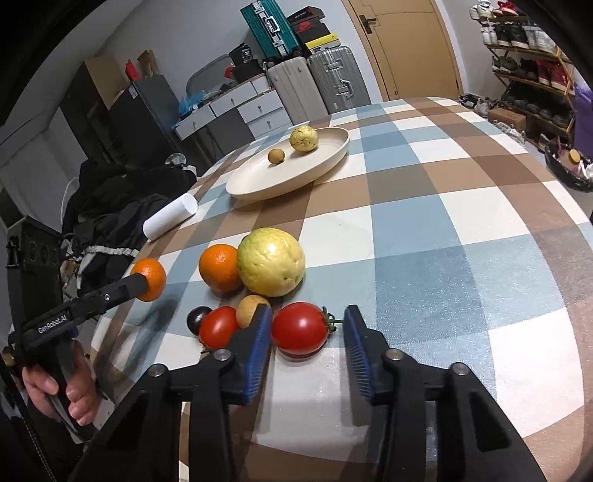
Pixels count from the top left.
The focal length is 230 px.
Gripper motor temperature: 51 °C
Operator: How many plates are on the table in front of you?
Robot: One
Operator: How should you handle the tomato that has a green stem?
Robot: Close the jaws gently around its sides so the soft skin doesn't split or bruise.
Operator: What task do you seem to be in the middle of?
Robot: Picking up produce from the table
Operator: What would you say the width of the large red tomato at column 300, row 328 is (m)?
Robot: about 0.032 m
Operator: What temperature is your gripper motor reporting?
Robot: My gripper motor is reporting 51 °C.
